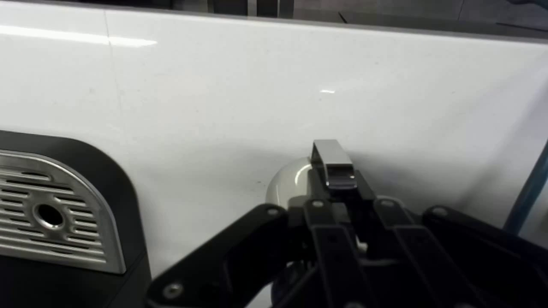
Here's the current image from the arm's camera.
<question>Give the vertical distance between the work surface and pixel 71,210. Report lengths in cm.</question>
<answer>4.0 cm</answer>
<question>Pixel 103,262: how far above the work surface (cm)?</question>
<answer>4.1 cm</answer>
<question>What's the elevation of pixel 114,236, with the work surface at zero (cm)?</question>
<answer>3.9 cm</answer>
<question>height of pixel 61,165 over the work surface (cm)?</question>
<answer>3.9 cm</answer>
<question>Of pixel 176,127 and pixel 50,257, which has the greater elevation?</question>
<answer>pixel 50,257</answer>
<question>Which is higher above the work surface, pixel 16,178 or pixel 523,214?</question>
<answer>pixel 523,214</answer>
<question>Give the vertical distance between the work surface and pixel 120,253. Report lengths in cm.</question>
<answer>3.8 cm</answer>
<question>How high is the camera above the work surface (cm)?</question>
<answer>23.4 cm</answer>
